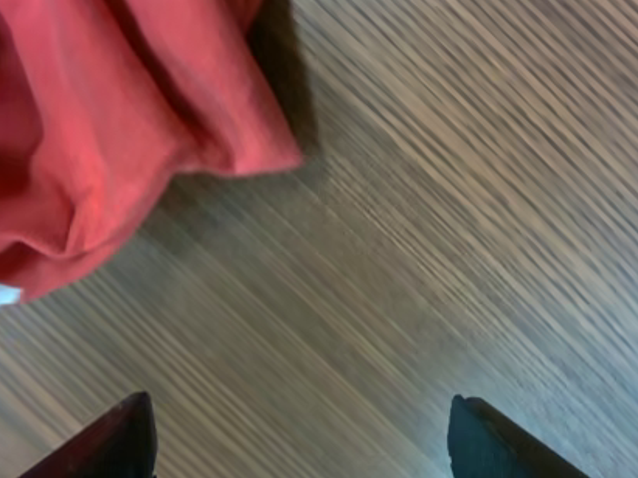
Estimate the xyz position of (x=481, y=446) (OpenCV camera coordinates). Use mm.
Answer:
(26, 33, 81)

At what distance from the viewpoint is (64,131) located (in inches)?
7.10

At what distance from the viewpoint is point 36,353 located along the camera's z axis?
9.70 inches

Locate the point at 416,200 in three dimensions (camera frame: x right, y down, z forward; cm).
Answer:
(3.1, -1.2, 16.0)

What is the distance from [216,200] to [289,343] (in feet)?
0.205

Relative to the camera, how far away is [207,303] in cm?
20.2

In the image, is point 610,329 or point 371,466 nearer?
point 610,329

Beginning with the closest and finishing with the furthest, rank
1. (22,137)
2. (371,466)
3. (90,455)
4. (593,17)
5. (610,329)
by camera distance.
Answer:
(90,455) → (593,17) → (610,329) → (22,137) → (371,466)

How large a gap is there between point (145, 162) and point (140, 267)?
5.9 centimetres

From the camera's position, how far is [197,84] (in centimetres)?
15.4

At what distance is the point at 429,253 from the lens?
166 millimetres

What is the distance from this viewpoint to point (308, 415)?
210 millimetres

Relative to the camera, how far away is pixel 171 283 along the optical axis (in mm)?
203

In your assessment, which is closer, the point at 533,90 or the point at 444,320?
the point at 533,90

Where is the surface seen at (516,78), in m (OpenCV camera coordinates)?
(0.054, -0.044, 0.138)

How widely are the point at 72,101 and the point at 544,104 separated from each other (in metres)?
0.151

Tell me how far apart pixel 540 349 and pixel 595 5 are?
105 mm

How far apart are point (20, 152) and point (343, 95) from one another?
12.7 cm

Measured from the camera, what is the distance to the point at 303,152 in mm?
165

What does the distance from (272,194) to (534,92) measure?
0.087m

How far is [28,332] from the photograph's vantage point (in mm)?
242

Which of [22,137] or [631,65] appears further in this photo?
[22,137]

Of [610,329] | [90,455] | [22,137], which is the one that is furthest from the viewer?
[22,137]
